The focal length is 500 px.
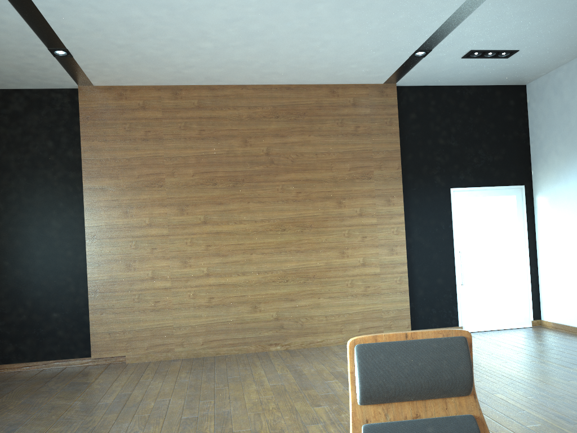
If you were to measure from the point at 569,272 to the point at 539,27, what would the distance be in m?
3.34

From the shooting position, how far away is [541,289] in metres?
7.60

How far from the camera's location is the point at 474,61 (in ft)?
21.5

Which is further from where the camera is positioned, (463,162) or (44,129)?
(463,162)

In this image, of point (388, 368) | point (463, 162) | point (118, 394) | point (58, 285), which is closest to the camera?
point (388, 368)

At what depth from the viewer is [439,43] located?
5886 millimetres

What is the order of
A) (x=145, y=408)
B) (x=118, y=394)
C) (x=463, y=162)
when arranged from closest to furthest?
(x=145, y=408), (x=118, y=394), (x=463, y=162)

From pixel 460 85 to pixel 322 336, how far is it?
4.29m

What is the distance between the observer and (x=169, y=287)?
22.1 ft

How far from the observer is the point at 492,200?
7.59 meters

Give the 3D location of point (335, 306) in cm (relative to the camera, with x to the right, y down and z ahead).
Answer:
(67, 95, 707)

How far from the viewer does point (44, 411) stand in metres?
4.68

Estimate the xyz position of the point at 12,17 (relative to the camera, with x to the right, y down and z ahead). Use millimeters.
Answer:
(-2595, -2087, 4687)

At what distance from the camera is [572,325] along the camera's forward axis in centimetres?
698

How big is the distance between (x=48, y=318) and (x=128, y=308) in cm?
105

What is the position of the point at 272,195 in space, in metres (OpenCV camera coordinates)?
(-0.22, -0.61, 6.98)

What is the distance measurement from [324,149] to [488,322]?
11.7 feet

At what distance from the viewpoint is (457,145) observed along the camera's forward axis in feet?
24.6

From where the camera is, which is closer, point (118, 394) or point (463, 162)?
point (118, 394)

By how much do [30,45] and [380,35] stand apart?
3.79 m

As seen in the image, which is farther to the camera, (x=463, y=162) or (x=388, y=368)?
(x=463, y=162)

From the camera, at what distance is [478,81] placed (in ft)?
24.3

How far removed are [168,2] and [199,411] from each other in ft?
12.2
